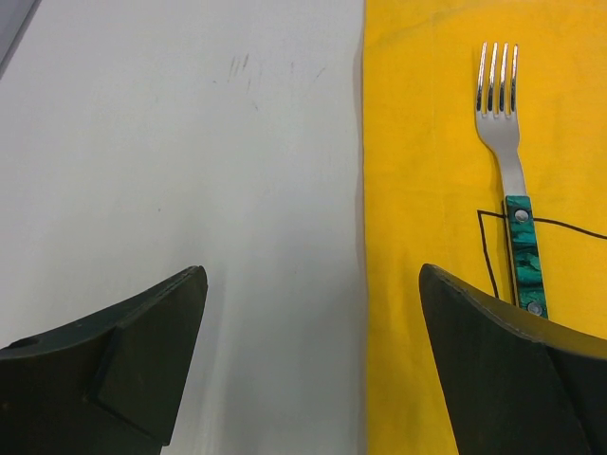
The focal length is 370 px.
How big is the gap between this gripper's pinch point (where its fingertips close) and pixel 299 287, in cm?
3.7

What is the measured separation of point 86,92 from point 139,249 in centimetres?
12.8

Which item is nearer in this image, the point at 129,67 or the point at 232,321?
the point at 232,321

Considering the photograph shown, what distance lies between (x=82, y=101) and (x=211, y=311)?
0.171m

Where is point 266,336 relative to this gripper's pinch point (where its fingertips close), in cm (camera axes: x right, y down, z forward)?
(-2.1, 3.2, 2.7)

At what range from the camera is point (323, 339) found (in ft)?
0.571

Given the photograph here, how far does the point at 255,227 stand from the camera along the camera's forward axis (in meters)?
0.199

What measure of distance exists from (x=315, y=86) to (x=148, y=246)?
0.141 meters

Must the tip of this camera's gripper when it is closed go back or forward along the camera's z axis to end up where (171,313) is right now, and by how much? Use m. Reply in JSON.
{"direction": "back", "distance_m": 0.034}

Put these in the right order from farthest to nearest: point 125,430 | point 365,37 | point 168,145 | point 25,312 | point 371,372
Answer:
point 365,37, point 168,145, point 25,312, point 371,372, point 125,430

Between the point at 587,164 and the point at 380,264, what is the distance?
13.2cm

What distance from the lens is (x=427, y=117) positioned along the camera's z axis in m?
0.222

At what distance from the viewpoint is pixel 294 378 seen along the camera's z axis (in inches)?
6.61

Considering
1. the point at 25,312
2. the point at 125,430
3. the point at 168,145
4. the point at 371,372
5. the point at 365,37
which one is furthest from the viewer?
the point at 365,37

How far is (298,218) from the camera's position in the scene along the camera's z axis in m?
0.200

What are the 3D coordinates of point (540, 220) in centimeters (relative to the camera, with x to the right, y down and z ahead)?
(12.0, -0.4, 19.0)

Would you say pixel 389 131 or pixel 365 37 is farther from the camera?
pixel 365 37

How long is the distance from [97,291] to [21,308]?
1.54 inches

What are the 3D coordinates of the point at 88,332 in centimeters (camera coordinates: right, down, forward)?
(-5.0, 2.3, 8.3)

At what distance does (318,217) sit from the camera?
0.200 meters

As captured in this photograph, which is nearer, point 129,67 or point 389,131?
point 389,131

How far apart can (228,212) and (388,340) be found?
0.106 metres

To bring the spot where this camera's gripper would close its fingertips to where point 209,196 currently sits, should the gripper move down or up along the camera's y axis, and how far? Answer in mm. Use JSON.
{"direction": "up", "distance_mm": 37}

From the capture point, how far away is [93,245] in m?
0.199

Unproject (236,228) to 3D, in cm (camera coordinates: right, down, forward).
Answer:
(-3.9, 0.0, 19.9)

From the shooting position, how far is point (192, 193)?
0.687 ft

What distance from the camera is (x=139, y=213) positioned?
20.6cm
